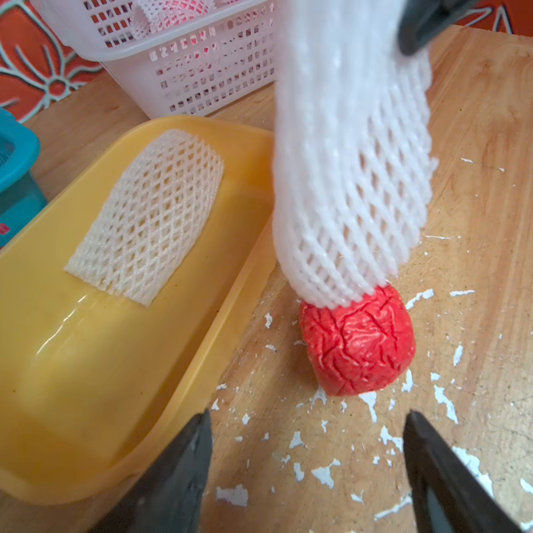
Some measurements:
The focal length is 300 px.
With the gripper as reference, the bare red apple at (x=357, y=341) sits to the right.
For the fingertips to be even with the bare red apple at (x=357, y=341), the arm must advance 5.1 centimeters.
